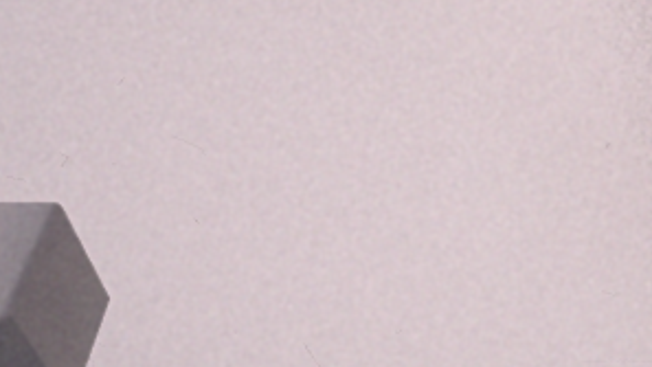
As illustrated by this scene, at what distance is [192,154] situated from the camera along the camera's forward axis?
0.284 metres

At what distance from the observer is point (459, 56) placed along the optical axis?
0.723ft

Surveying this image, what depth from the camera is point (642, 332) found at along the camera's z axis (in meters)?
0.260

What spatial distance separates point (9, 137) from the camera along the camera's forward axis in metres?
0.313

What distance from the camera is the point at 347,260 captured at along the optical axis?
29.0cm

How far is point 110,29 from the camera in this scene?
0.262 metres

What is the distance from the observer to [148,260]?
33.0cm

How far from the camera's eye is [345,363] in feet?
1.075
